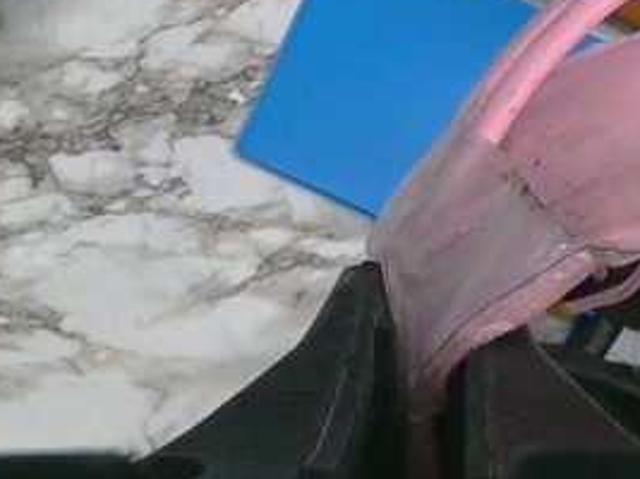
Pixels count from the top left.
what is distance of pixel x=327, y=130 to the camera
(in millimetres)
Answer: I'd estimate 527 millimetres.
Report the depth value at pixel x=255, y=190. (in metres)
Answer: Looks like 0.519 metres.
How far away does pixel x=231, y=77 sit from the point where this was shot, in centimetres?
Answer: I'd say 52.0 centimetres.
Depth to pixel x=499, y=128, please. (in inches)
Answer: Around 5.1 inches.
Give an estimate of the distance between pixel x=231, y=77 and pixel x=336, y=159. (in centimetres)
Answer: It's about 7.2 centimetres.
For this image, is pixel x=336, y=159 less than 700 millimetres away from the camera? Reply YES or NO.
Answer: YES
